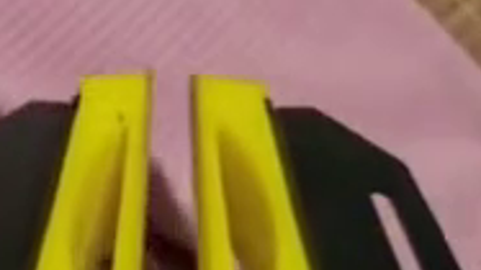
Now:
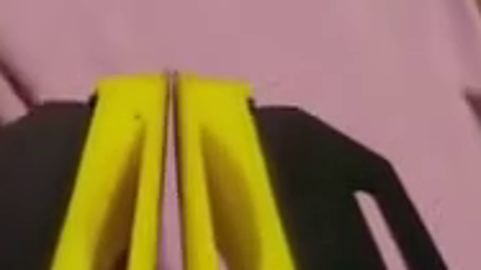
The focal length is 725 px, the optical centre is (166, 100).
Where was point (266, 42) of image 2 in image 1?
out of view
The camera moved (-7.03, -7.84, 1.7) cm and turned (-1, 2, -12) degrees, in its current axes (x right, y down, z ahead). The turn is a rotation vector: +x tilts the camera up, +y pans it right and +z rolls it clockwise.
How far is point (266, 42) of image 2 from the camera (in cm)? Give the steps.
Match in image 1: out of view, so can't triangulate
Depth ≈ 25.1 cm
